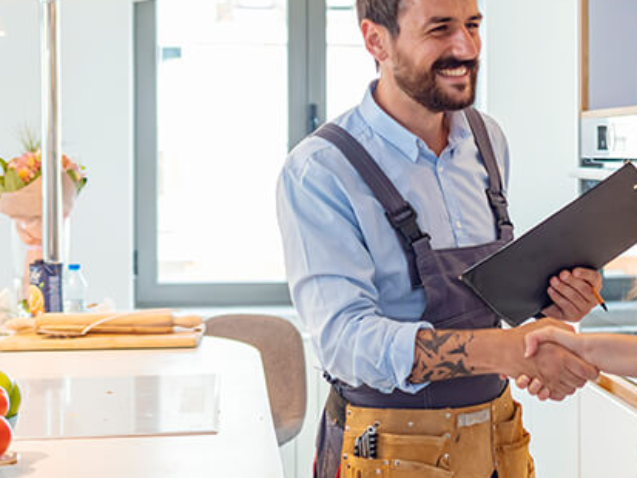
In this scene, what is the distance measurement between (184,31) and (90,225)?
853 mm

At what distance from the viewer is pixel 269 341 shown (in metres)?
3.62

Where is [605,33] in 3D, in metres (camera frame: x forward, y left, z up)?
(3.76, -0.87, 0.63)

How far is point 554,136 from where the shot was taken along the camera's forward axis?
4571 millimetres

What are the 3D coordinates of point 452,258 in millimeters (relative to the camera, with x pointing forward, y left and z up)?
(2007, -215, -31)

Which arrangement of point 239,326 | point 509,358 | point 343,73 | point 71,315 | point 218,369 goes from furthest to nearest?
point 343,73 > point 239,326 > point 71,315 > point 218,369 > point 509,358

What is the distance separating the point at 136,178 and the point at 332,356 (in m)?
3.16

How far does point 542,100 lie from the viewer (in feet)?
15.1

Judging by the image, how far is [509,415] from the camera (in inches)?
81.4

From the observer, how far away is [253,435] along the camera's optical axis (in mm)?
1839

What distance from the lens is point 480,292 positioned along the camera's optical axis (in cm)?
189

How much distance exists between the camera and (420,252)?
1.97 m

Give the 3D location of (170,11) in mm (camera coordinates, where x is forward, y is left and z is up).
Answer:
(4966, 574, 888)

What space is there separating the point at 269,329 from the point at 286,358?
0.10 m

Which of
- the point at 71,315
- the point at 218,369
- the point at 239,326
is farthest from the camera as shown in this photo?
the point at 239,326

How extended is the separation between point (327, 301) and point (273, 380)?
1686 millimetres

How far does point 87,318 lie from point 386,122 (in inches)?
41.2

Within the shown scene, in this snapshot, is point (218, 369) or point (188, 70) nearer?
point (218, 369)

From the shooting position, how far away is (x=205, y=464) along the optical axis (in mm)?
1668

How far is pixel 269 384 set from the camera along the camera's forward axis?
140 inches

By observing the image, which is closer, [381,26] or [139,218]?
[381,26]

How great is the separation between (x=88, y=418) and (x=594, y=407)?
4.61 feet

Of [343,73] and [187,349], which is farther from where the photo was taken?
[343,73]
